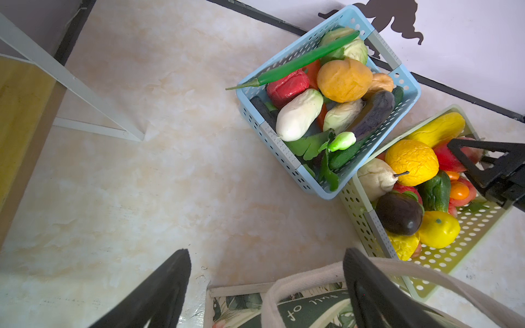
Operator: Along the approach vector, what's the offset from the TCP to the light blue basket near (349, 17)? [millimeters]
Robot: 366 mm more.
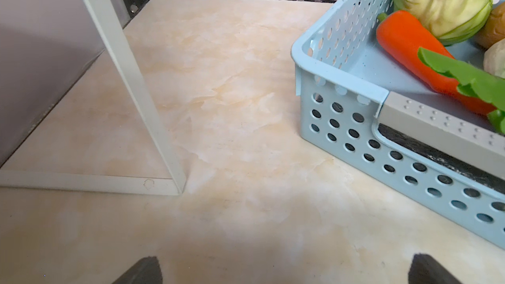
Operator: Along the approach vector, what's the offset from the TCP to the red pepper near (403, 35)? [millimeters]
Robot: 206 mm more.
